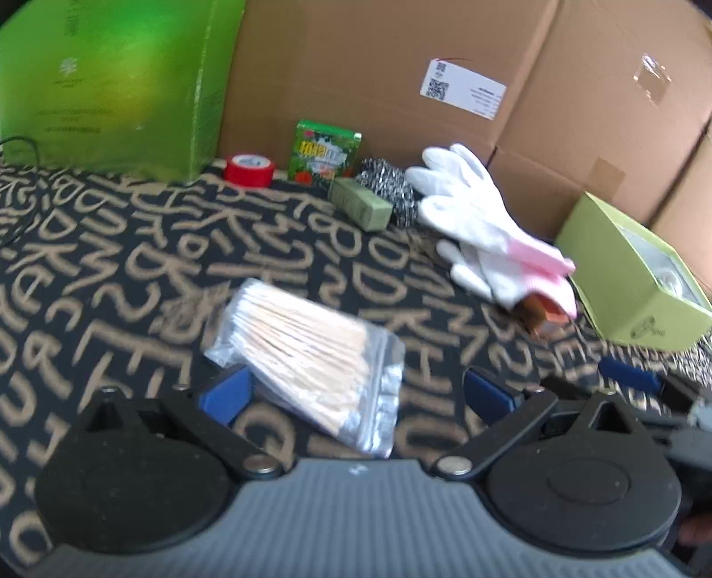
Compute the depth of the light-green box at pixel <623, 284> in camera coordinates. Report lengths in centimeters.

Approximately 25.5cm.

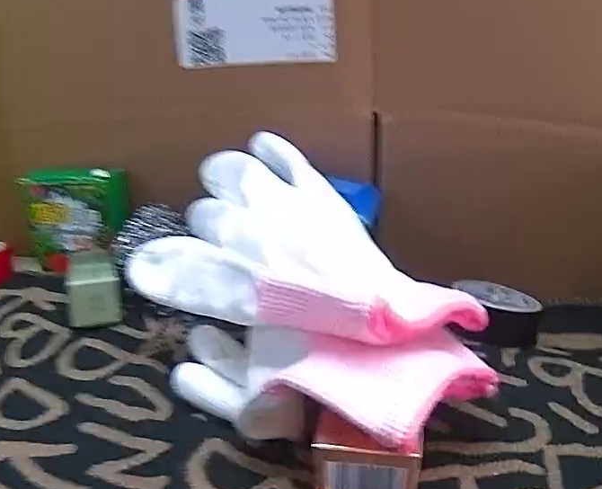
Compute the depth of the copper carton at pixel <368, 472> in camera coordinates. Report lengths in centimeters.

Approximately 18.5cm.

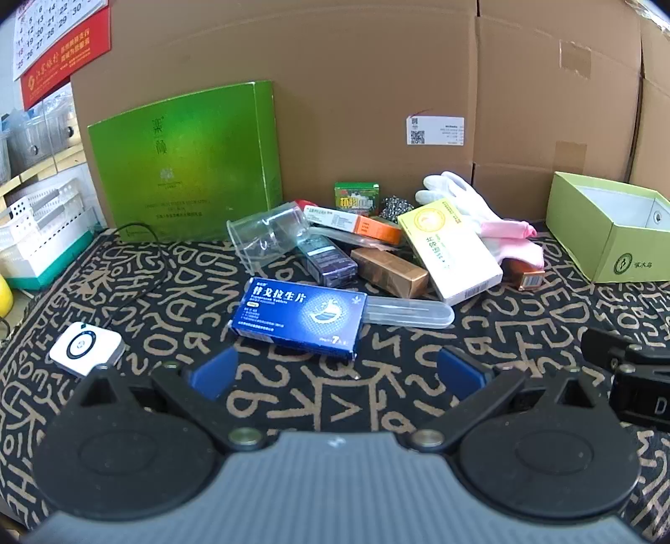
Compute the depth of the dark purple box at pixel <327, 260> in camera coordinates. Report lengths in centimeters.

Approximately 32.3cm.

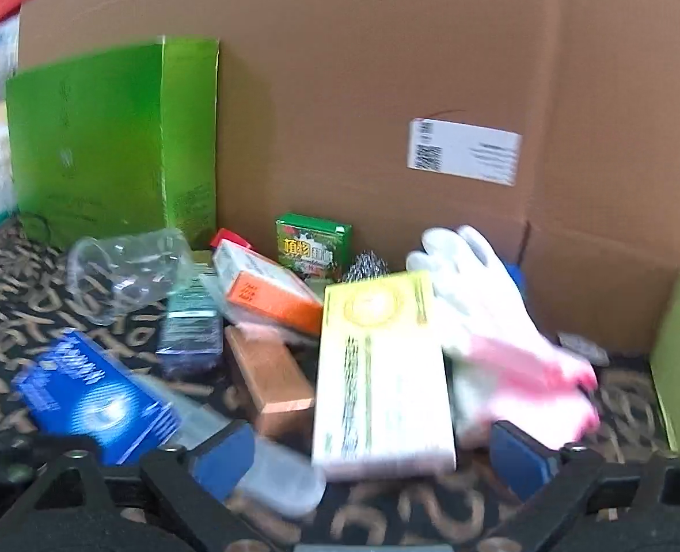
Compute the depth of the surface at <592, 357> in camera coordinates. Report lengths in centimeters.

Approximately 27.3cm.

